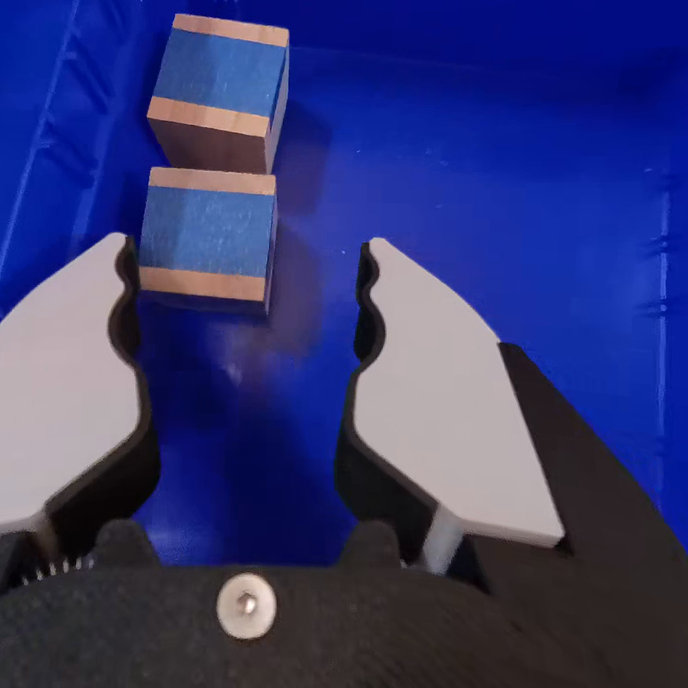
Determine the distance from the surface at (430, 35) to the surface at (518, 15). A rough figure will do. 3 cm
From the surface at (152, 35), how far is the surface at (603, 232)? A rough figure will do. 17 cm
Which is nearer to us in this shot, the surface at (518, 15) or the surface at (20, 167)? the surface at (20, 167)
